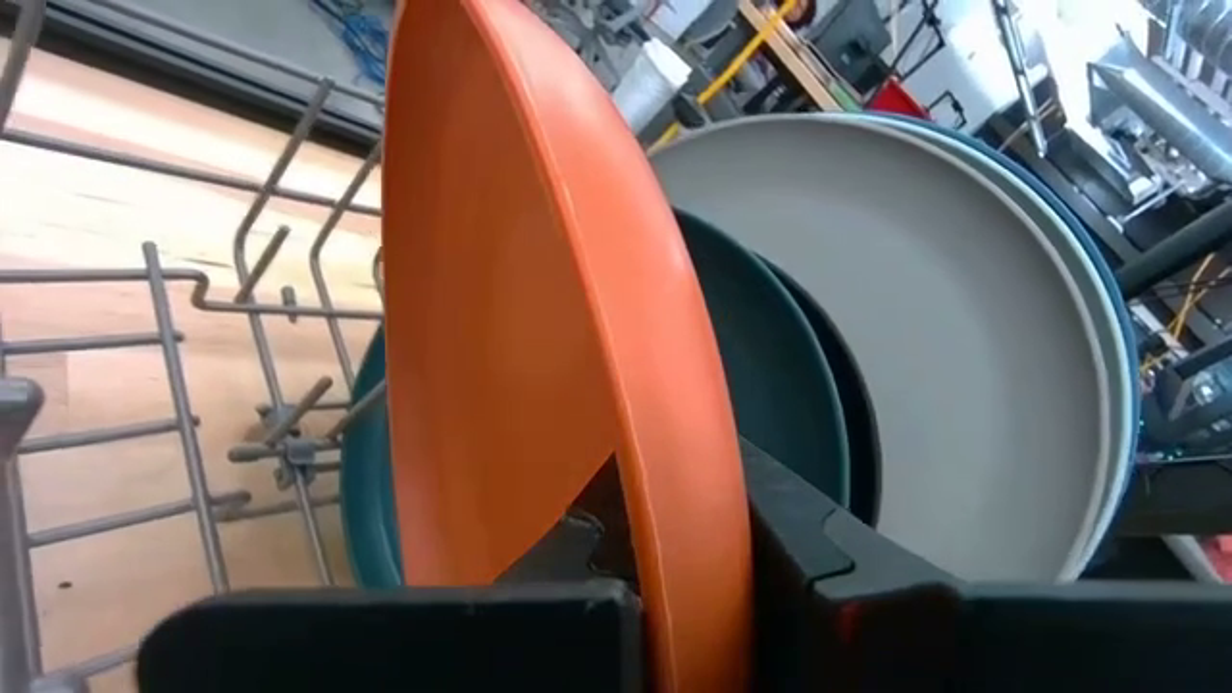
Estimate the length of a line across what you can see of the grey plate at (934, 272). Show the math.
Actual span ≈ 21.2 cm
Edge pixels: (794, 117), (1070, 552)
Apparent span = √((1070 − 794)² + (552 − 117)²) = 515 px
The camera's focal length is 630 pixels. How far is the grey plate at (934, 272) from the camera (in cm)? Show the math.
Depth = focal length × actual span / apparent span = 630 × 21.2 / 515 = 25.9 cm
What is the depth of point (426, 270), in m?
0.198
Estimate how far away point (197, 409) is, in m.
0.243
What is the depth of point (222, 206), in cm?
30.8
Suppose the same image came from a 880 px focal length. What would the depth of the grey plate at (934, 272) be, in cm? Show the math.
Depth = focal length × actual span / apparent span = 880 × 21.2 / 515 = 36.2 cm
